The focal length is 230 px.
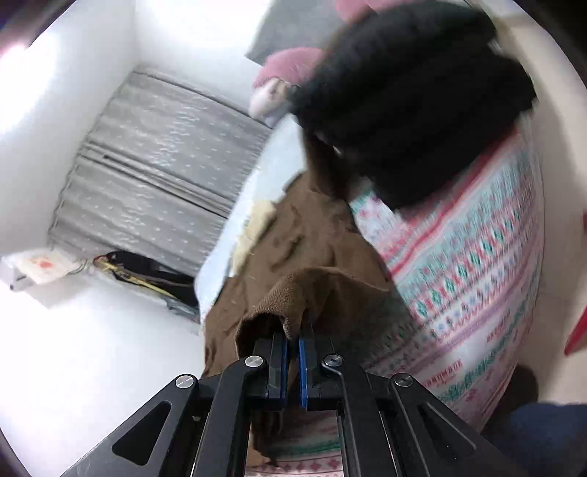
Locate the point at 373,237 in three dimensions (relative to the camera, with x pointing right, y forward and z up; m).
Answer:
(0.106, 0.295, 0.028)

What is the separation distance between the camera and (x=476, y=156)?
0.580 ft

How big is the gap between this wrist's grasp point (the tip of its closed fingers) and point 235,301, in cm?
49.4

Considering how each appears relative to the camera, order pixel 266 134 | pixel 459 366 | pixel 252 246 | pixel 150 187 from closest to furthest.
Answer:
pixel 459 366 < pixel 252 246 < pixel 150 187 < pixel 266 134

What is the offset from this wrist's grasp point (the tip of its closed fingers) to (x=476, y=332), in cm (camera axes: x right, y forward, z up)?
(15.0, 0.9, -2.5)

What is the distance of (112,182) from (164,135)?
32.39 inches

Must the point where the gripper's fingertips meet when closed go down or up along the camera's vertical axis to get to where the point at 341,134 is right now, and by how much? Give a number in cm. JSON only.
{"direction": "up", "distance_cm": 17.2}

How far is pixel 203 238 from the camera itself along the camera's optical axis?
240.0 cm

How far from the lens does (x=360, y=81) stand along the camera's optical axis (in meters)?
0.163

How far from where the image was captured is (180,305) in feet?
7.501

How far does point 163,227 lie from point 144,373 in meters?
1.536

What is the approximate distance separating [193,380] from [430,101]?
11.12 inches

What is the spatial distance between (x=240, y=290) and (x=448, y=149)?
1.814 ft

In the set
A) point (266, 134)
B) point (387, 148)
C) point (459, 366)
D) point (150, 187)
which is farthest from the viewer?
point (266, 134)

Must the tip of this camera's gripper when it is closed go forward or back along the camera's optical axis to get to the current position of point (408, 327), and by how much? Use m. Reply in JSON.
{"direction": "forward", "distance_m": 0.058}

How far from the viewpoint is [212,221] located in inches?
95.14

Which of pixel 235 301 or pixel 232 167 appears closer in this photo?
pixel 235 301

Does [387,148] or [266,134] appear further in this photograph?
[266,134]

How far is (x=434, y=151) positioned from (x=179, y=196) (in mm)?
2555

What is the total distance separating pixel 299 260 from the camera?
0.394 m

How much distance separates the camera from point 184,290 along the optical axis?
224.0 cm

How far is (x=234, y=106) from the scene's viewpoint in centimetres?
229.5

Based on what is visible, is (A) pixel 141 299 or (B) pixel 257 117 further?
(A) pixel 141 299

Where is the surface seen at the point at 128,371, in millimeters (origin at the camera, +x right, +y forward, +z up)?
(-1480, 1432, -1005)

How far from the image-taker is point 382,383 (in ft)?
0.227

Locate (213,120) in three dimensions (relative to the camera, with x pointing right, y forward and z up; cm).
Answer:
(-97.3, 223.9, 164.9)

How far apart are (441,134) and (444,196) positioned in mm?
72
